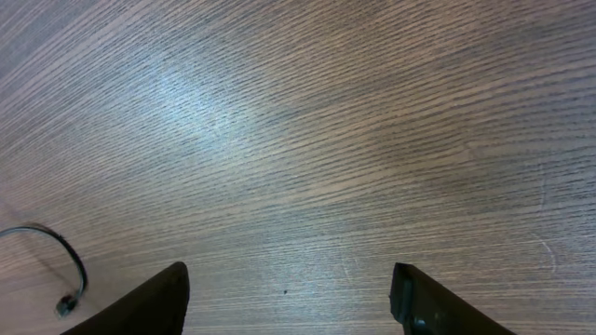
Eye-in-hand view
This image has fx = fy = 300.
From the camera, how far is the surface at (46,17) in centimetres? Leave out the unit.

18.9

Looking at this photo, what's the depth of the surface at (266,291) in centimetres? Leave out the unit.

20.8

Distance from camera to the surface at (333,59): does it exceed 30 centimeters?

Nope

